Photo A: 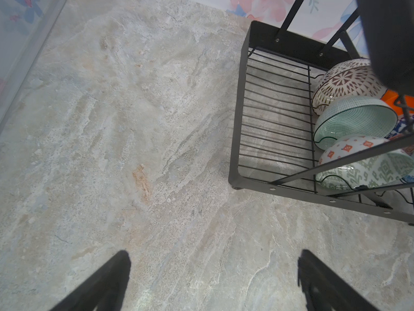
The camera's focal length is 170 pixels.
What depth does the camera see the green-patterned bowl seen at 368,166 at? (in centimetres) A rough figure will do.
about 29 centimetres
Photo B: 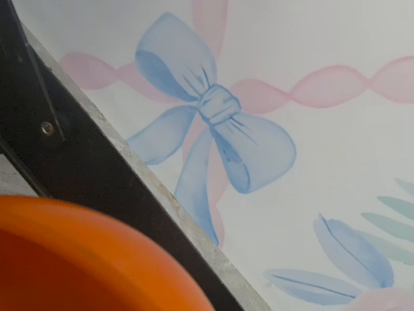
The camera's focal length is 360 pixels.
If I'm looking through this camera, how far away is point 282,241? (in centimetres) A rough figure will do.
about 31 centimetres
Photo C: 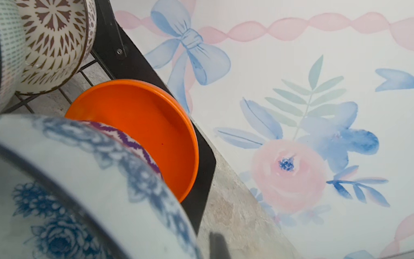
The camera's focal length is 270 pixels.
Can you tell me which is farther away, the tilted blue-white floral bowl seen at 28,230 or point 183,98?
point 183,98
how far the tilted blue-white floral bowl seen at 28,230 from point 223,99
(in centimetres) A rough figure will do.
about 34 centimetres
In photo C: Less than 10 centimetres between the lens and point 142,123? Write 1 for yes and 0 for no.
0
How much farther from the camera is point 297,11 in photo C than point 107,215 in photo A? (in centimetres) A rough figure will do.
10 centimetres
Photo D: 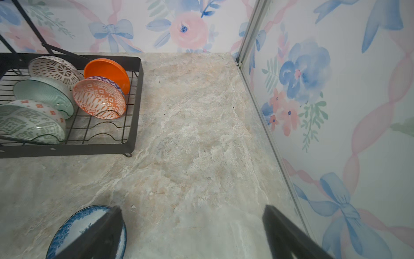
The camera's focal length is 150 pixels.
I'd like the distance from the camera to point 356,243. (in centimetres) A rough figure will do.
about 31 centimetres
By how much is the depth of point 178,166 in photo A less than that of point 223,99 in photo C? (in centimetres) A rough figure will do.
15 centimetres
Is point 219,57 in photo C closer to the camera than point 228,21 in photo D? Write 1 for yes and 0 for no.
1
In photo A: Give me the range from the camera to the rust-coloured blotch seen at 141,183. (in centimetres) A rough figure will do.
about 27 centimetres
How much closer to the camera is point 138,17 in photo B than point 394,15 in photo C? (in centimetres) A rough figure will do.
6 centimetres
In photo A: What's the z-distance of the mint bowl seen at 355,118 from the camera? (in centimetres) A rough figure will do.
about 30 centimetres
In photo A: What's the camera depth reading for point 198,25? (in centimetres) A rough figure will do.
about 38 centimetres
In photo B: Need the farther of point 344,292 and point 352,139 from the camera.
point 344,292
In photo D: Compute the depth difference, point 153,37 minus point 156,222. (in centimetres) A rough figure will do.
about 23 centimetres
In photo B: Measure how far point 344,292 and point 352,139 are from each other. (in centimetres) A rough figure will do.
about 13 centimetres
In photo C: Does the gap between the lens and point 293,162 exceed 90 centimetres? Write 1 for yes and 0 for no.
0
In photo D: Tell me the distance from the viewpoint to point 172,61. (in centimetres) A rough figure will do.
about 57 centimetres
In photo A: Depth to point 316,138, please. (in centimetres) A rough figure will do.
about 32 centimetres
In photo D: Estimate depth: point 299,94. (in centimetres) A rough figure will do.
about 41 centimetres
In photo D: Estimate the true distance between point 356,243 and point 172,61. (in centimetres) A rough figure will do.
about 66 centimetres
